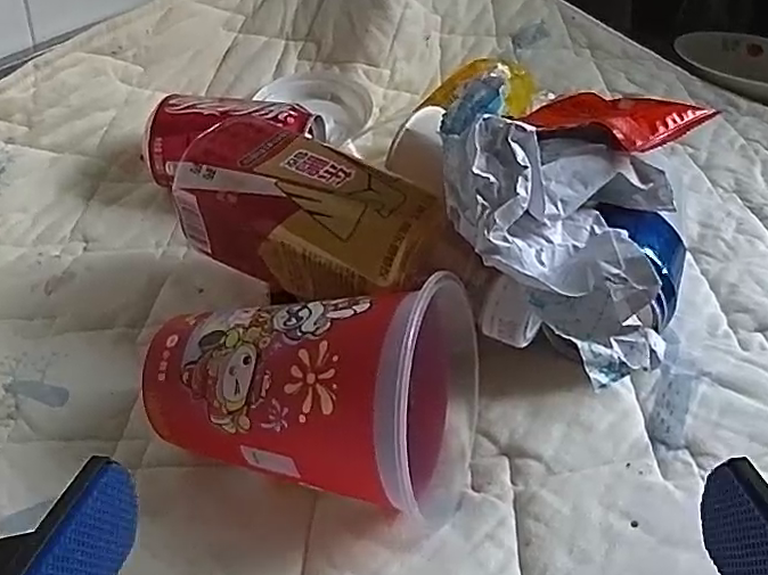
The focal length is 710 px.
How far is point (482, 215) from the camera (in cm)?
24.4
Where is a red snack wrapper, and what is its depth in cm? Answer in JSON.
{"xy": [638, 124], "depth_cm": 29.2}
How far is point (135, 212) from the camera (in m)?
0.452
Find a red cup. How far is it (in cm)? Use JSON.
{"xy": [353, 396], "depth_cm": 21.6}
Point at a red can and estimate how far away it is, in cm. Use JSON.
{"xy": [182, 118], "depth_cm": 43.0}
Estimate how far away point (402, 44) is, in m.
0.566
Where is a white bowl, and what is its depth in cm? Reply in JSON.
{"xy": [758, 57], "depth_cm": 69.3}
